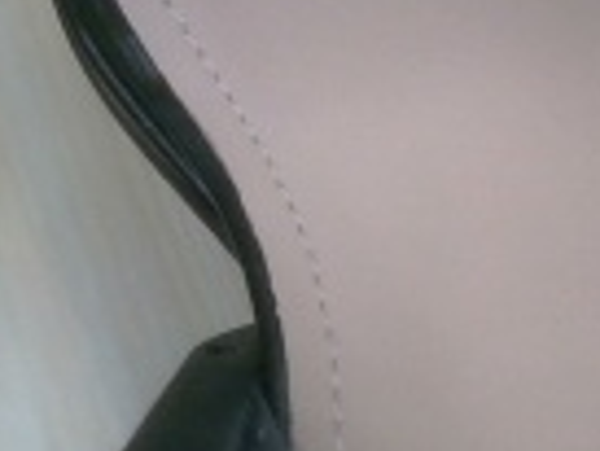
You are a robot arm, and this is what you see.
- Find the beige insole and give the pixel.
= (536, 343)
